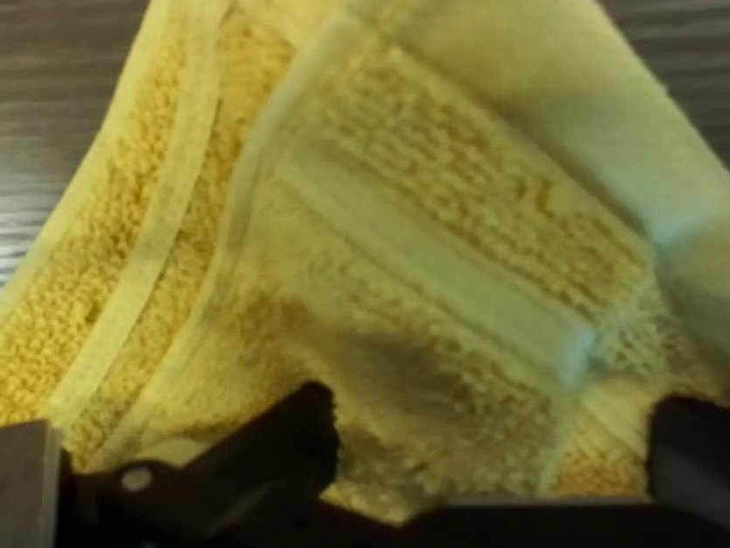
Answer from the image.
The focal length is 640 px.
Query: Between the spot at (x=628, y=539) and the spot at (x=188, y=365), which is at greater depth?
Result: spot at (x=188, y=365)
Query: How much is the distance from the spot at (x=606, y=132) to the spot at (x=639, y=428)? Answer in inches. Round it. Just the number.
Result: 2
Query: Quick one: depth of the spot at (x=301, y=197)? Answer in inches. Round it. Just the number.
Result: 5
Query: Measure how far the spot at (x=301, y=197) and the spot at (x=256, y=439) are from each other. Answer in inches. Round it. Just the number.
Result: 2
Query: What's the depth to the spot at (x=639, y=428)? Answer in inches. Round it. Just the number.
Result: 5
